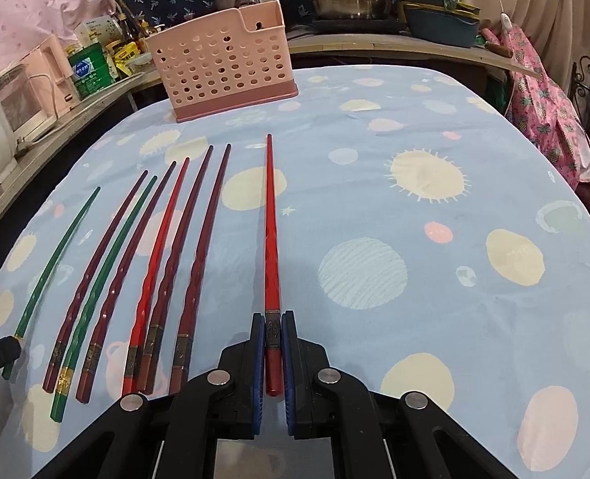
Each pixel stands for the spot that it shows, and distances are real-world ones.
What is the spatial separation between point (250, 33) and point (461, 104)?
288 millimetres

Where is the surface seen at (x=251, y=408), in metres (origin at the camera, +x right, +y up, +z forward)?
(-0.010, -0.042, 0.060)

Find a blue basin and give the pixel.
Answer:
[440, 23]

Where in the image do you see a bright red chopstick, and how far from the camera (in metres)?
(271,230), 0.179 metres

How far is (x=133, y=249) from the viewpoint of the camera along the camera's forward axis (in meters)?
0.192

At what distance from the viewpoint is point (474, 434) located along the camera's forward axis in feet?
0.272

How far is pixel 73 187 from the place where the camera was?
0.304m

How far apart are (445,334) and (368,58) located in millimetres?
662

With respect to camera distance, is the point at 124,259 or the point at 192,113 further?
the point at 192,113

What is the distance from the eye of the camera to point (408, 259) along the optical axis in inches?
6.01

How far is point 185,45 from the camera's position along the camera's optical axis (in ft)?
0.934

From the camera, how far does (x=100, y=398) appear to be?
0.114 meters

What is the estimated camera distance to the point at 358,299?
0.141 metres

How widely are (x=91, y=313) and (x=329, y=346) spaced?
0.163 meters

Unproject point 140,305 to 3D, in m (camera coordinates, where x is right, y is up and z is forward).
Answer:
(-0.097, -0.041, 0.154)

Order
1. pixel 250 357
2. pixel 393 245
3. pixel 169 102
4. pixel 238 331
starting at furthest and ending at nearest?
pixel 169 102 → pixel 393 245 → pixel 238 331 → pixel 250 357

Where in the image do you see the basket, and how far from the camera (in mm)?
(223, 70), 324 mm

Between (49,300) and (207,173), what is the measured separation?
190 millimetres

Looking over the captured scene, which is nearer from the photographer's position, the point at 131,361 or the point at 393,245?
the point at 131,361

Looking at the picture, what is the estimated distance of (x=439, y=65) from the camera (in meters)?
0.572
